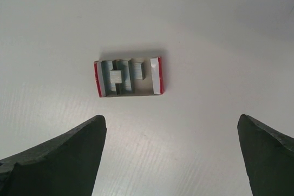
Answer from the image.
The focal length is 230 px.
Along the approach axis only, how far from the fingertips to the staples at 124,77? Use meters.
0.080
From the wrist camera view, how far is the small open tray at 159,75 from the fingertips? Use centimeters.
8.3
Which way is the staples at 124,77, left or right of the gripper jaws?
left
